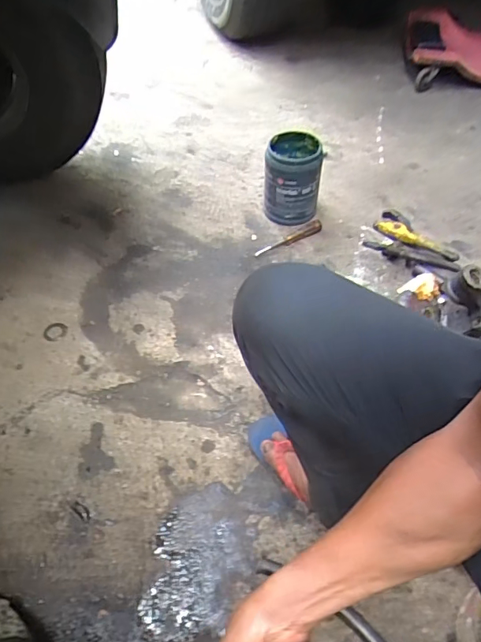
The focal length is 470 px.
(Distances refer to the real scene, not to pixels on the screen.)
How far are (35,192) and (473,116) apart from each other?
132.0 cm

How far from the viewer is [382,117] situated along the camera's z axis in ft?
4.787

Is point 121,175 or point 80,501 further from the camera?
point 121,175

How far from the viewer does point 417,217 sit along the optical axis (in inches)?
46.17

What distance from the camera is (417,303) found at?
91.5cm

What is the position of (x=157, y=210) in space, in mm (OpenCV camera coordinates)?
(-212, -280, 1199)

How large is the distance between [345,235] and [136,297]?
20.58 inches

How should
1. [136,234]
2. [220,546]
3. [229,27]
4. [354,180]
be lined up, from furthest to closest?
[229,27], [354,180], [136,234], [220,546]

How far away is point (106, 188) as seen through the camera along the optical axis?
4.096ft

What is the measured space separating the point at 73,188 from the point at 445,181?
0.998m

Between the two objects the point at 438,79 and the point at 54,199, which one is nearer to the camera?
the point at 54,199

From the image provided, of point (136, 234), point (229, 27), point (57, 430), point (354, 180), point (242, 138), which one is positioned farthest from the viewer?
point (229, 27)

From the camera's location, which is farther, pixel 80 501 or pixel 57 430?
pixel 57 430

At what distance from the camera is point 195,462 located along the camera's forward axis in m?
0.814

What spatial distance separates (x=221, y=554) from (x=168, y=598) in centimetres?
9.6

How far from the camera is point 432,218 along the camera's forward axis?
3.859 feet

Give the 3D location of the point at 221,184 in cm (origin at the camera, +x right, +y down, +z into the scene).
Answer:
(-5.0, -36.5, 126.3)

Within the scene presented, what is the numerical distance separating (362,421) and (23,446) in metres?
0.640

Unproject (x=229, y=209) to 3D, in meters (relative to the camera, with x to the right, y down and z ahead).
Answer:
(-0.027, -0.286, 1.205)

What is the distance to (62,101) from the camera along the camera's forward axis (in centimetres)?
111.1

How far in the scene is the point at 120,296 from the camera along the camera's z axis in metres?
1.032

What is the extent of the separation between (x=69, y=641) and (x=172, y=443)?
313 millimetres

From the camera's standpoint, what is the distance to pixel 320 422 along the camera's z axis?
1.582 ft
